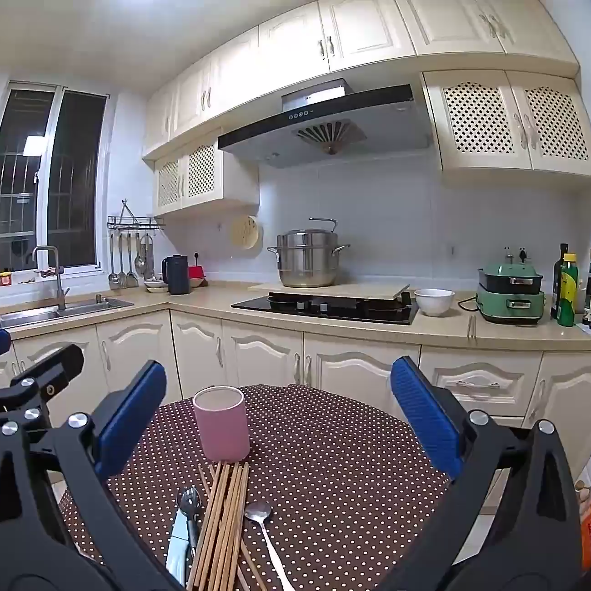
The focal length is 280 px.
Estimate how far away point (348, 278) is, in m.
1.44
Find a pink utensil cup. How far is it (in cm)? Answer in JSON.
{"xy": [230, 436], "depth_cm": 37.5}
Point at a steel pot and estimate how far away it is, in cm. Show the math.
Location: (308, 255)
Opposite edges: (279, 273), (337, 242)
Apparent size = √((337 − 279)² + (273 − 242)²) = 66 px
Physical size ≈ 28.7 cm
Depth = focal length × physical size ÷ apparent size = 280 × 28.7 ÷ 66 = 121.8 cm
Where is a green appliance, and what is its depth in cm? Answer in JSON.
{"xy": [510, 296], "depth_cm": 64.9}
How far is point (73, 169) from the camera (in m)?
1.41
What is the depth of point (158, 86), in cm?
161.0
